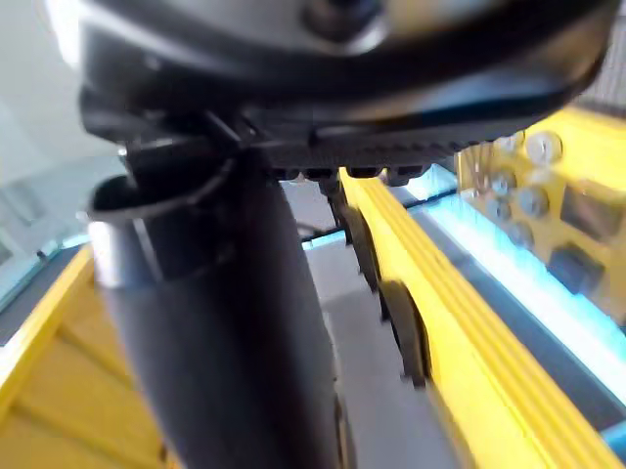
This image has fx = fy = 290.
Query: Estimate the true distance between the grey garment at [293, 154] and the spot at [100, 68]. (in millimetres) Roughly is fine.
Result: I can't tell, because I don't see any grey garment.
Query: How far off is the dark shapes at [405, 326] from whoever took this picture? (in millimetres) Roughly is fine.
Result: It's about 458 mm away.
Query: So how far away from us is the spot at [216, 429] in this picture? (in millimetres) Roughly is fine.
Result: Maybe 54 mm.
